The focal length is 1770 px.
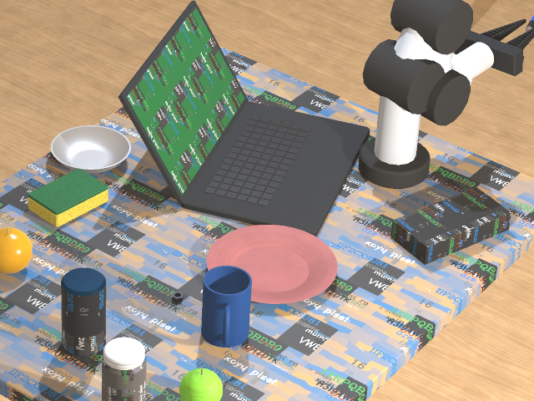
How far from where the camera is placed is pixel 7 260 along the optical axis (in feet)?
9.022

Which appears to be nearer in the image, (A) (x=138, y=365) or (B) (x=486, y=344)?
(A) (x=138, y=365)

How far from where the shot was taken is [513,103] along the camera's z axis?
4.669 meters

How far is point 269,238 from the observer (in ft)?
9.479

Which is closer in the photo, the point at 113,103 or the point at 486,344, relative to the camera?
the point at 486,344

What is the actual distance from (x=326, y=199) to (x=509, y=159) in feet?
5.083

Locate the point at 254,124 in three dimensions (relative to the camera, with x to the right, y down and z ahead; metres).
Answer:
(-0.023, -0.135, 3.163)

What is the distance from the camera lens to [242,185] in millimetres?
3004

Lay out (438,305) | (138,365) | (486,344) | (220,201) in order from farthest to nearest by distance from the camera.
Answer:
(486,344) > (220,201) > (438,305) > (138,365)

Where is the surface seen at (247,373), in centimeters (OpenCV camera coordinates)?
(-2.9, 25.6, 262.6)

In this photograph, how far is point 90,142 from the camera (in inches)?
121.86

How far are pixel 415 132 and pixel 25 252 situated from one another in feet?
2.326

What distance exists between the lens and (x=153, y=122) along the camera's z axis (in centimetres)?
293.4

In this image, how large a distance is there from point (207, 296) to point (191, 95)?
538 mm

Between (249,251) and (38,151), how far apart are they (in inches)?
62.98

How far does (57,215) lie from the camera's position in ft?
9.464

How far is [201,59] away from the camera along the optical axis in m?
3.120
